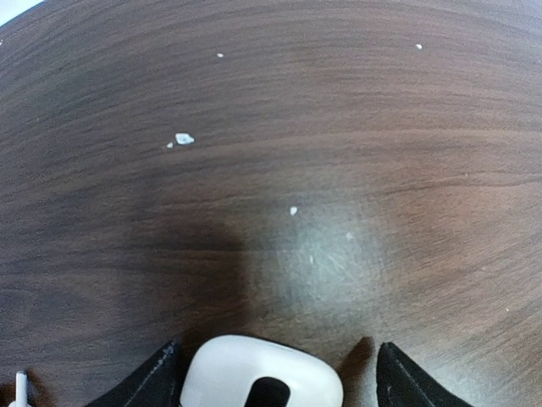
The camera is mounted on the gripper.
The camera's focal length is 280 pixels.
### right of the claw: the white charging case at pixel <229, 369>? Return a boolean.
False

